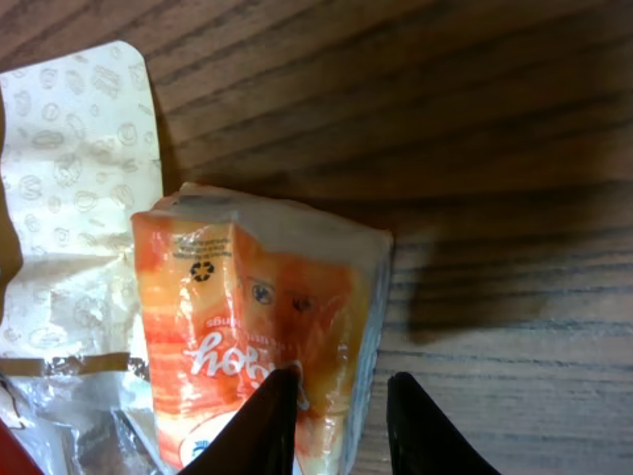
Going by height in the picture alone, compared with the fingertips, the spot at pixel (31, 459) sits lower.
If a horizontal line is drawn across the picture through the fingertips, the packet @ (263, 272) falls above it.
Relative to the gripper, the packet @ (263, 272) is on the left.
